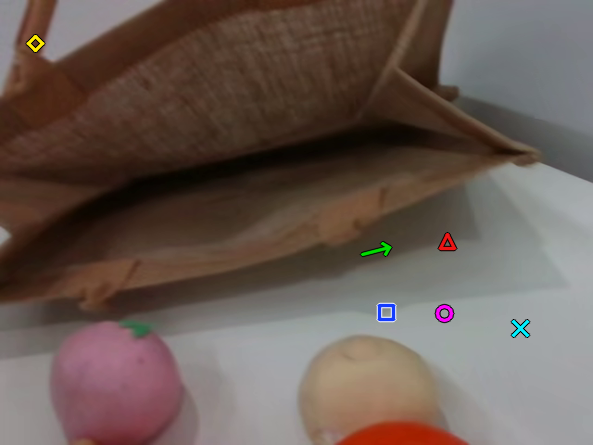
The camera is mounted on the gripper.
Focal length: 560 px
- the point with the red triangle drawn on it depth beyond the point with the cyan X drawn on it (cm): 7
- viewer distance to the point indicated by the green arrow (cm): 38
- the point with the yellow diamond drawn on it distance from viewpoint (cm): 35
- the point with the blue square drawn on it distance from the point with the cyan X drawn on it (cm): 7
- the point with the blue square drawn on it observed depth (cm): 33
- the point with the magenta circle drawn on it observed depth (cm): 32
